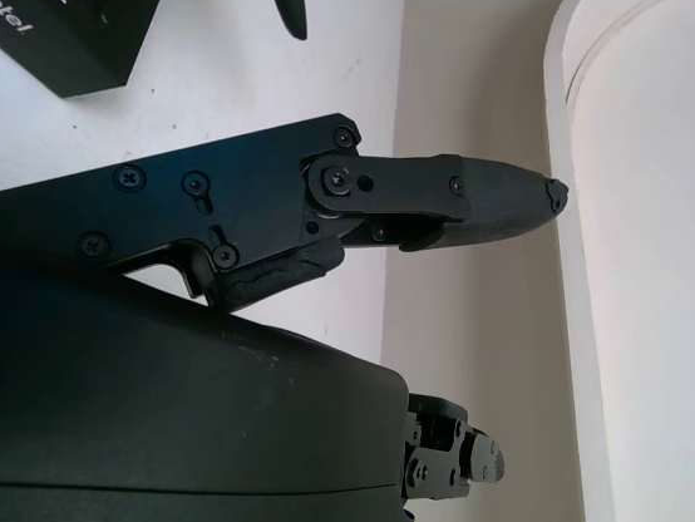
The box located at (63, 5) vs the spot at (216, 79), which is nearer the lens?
That would be the box located at (63, 5).
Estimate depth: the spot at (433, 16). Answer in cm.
Somewhere near 84.6 centimetres.
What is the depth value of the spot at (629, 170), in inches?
About 21.6 inches.
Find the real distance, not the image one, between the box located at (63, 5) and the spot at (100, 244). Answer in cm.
approx 18.9 centimetres
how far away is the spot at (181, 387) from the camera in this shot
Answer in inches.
I'd say 2.4 inches.
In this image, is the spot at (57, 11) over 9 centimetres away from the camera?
yep
